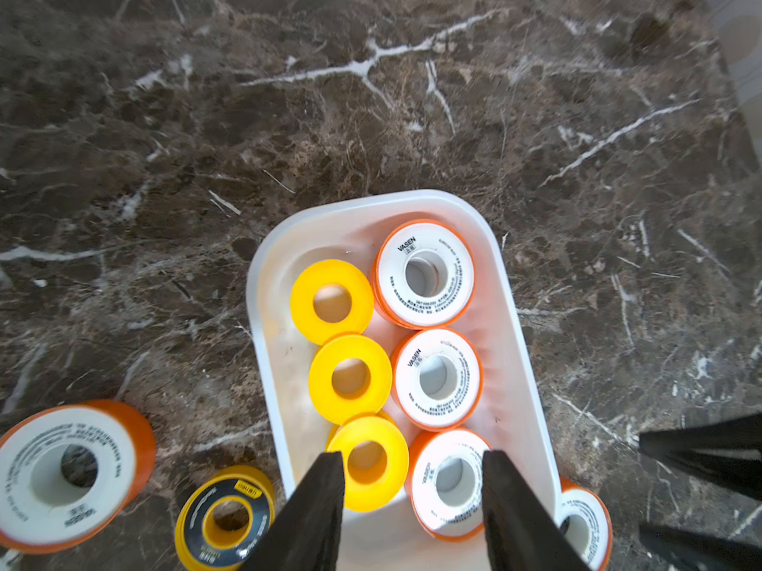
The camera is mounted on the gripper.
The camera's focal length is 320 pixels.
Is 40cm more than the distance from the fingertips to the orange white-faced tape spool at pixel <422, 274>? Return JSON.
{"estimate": true}

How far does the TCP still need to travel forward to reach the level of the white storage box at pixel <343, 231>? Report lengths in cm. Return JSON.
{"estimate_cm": 15.5}

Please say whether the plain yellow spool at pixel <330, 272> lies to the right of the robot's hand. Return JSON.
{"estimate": false}

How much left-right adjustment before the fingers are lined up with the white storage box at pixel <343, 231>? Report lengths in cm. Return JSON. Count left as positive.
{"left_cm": 4.7}

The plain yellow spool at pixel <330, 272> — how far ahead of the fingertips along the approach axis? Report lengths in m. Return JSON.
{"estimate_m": 0.146}

